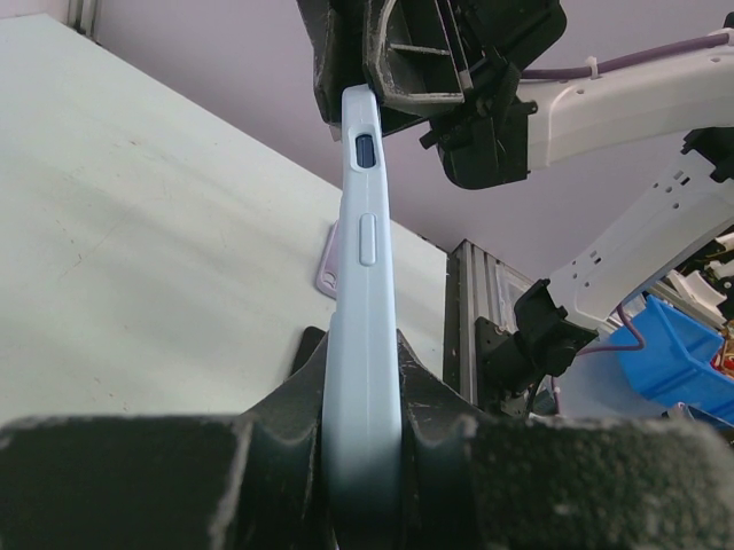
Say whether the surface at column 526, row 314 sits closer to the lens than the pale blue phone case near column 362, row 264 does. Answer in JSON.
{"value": false}
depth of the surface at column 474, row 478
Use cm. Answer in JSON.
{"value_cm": 3.2}
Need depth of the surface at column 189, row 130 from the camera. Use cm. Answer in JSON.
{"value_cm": 62.5}
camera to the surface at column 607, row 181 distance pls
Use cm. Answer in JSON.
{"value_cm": 74.4}
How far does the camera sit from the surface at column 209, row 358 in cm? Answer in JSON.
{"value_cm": 39.7}
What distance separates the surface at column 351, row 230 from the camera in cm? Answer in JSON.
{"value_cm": 10.6}
